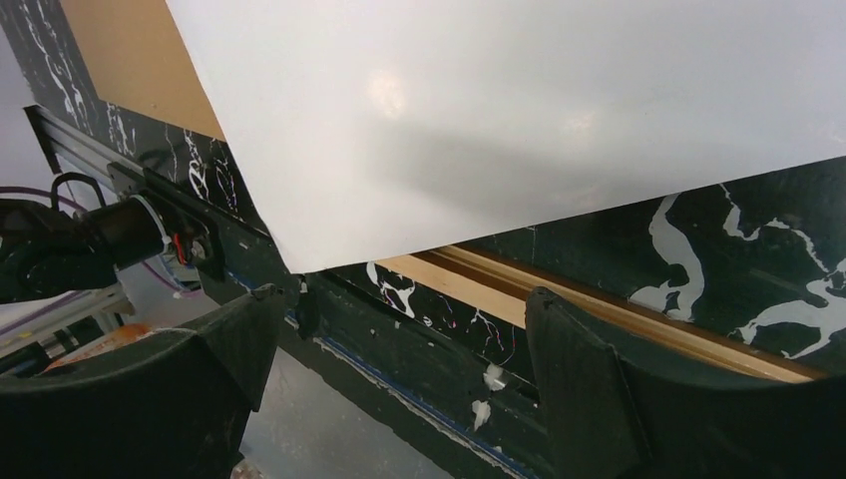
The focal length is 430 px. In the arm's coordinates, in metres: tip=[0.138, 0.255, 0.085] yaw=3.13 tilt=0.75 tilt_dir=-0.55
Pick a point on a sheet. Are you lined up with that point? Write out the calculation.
Sheet: at (439, 122)
Going straight down, the gripper lands at: (492, 229)
Gap right in the image: about -0.033 m
Gap up in the image: about 0.041 m
Image right, in the arm's axes = (cos(yaw), sin(yaw)) = (cos(3.13), sin(3.13)) = (-1.000, 0.012)
Image up, in the arm's axes = (-sin(yaw), cos(yaw)) = (-0.012, -1.000)
Move = gap right * image right + gap up * image up = -0.033 * (-1.000, 0.012) + 0.041 * (-0.012, -1.000) = (0.033, -0.041) m
Goal = tip + move = (0.138, 0.255) + (0.033, -0.041) = (0.171, 0.214) m
Distance to move = sqrt(0.033^2 + (-0.041)^2) = 0.053 m
Lined up (within 0.02 m)? 0.053 >= 0.02, so no
